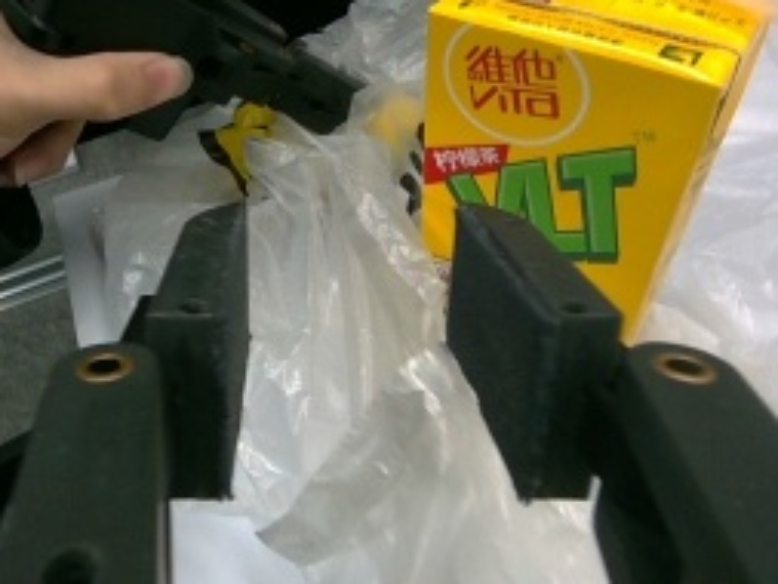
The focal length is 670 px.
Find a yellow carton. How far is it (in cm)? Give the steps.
Location: (591, 59)
Endpoints: (428, 62), (702, 180)
Apparent size = √((702 - 428)² + (180 - 62)²) = 298 px
True size ≈ 6.5 cm
Depth = focal length · true size / apparent size = 670 · 6.5 / 298 = 14.6 cm
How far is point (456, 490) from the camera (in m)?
0.170
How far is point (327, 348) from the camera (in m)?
0.203
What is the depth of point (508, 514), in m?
0.165
